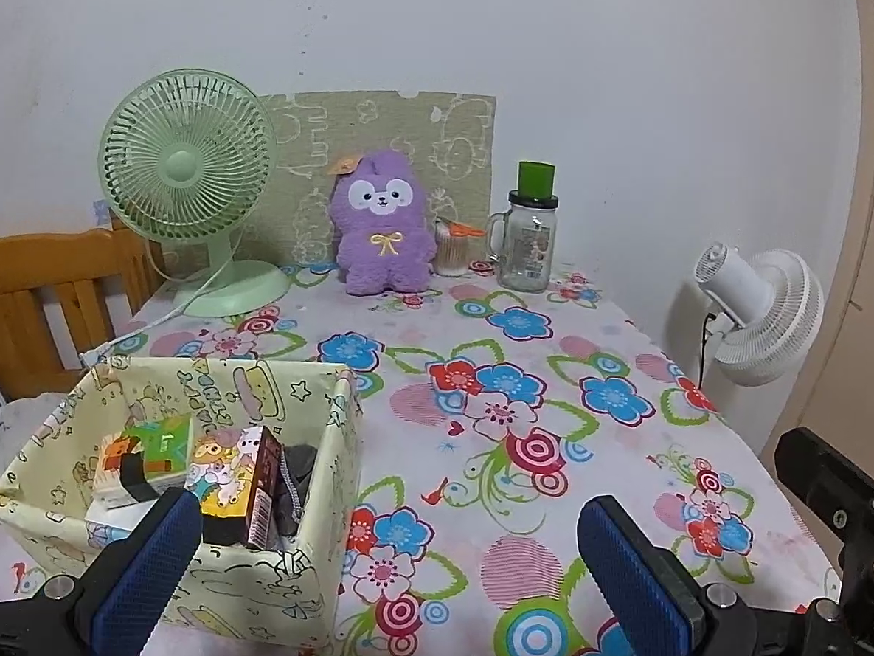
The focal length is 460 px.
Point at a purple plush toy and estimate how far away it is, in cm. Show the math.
Position in the image: (388, 247)
Edges: (339, 230), (424, 217)
Size in pixels = √((424 − 339)² + (230 − 217)²) = 86 px
True size ≈ 12.2 cm
Distance = focal length × true size ÷ size in pixels = 460 × 12.2 ÷ 86 = 65.3 cm
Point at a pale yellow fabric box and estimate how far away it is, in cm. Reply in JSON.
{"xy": [277, 601], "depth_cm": 18.2}
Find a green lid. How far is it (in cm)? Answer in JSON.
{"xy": [535, 178], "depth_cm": 56.7}
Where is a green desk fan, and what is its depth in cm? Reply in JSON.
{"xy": [187, 147], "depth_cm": 42.5}
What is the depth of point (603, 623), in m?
0.225
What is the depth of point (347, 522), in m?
0.279
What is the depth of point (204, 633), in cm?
22.2
